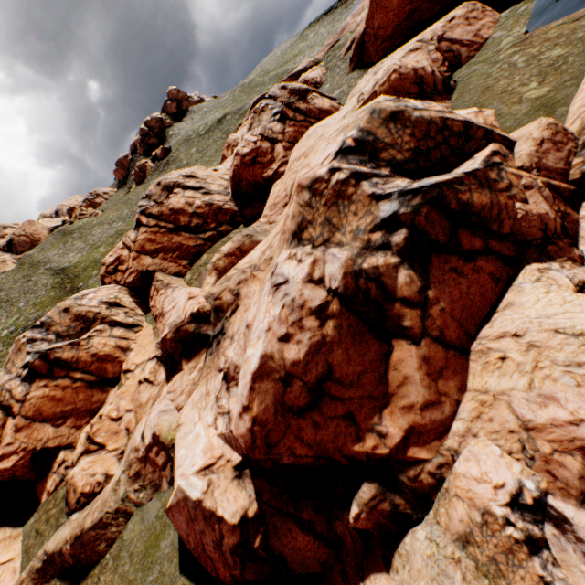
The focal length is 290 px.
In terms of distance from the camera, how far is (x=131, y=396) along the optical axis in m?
19.8

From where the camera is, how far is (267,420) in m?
8.09

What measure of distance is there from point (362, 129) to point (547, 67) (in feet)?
47.7

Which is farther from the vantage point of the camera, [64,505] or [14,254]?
[14,254]

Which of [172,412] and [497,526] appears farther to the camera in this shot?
[172,412]

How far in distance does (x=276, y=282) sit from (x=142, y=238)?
81.3 feet

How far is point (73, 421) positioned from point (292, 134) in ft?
98.4

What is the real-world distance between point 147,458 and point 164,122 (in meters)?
78.7

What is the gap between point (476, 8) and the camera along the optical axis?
23734 mm

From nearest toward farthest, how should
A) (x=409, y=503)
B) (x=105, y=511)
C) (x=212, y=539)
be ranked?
1. (x=409, y=503)
2. (x=212, y=539)
3. (x=105, y=511)

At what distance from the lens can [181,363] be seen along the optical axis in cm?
1789

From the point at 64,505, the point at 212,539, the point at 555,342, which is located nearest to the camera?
the point at 555,342

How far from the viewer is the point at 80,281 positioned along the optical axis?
43.8 meters

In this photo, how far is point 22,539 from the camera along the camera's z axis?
18.0m

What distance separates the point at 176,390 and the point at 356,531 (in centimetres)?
1196

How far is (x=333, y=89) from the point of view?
123ft

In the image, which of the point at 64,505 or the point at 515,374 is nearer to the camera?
the point at 515,374

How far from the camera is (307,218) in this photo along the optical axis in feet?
36.1

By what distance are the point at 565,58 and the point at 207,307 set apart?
2454 cm

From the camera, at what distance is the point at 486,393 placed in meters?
7.27

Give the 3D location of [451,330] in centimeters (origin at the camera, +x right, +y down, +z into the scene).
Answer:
(440, 105, 812)

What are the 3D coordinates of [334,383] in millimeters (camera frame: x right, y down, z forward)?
(1215, 2658, 8547)

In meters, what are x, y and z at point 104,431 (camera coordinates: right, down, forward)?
(-11.84, 8.79, 18.44)
